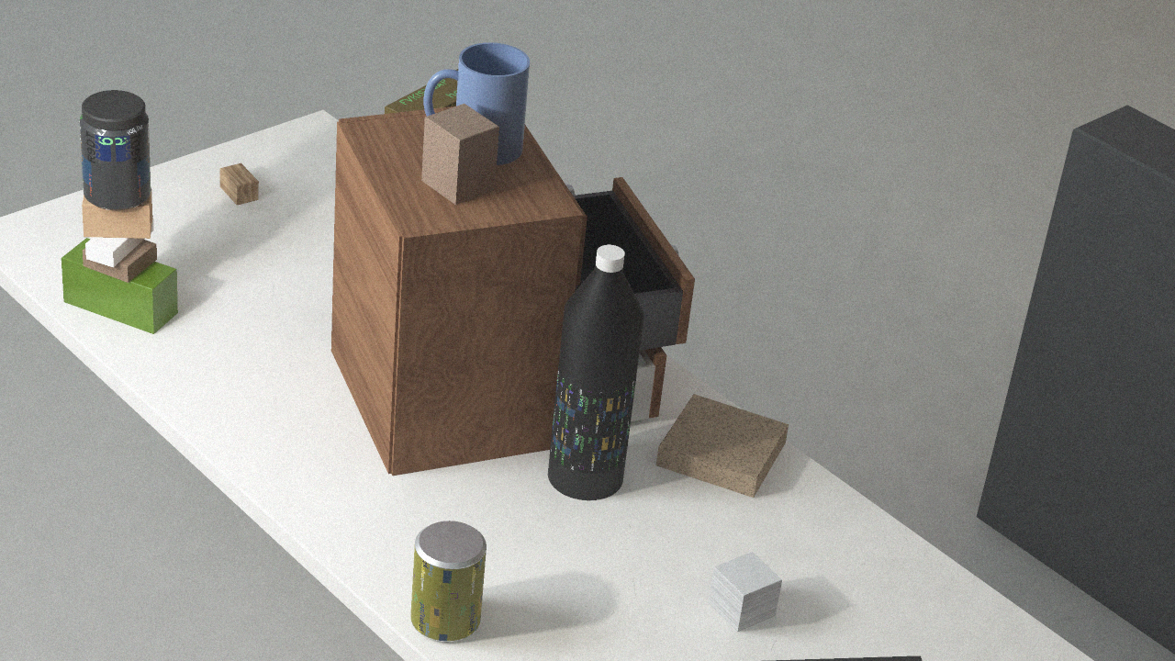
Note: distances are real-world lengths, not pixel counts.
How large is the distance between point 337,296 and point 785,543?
0.612m

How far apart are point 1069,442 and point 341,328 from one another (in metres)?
1.595

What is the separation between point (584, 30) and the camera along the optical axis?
5.391 metres

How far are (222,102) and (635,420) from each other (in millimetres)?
2577

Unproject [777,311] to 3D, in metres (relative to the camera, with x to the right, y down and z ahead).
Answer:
(0.387, -0.038, 4.464)

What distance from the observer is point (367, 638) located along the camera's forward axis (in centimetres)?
358.4

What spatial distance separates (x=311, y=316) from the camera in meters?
2.745

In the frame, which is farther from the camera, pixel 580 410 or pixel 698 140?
pixel 698 140

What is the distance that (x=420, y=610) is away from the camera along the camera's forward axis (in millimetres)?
2273

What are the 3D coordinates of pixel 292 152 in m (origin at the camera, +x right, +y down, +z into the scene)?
(-0.413, -0.248, 3.060)

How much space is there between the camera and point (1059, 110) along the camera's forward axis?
5272mm

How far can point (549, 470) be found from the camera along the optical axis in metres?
2.517

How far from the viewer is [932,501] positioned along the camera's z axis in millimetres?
4005

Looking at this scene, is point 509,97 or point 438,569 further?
point 509,97

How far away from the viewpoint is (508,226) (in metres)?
2.357

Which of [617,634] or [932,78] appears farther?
[932,78]

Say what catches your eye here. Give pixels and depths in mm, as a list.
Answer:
- cube (744, 591): 2317 mm
- mug (491, 91): 2398 mm

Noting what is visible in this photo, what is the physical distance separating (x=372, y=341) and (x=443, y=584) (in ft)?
1.203
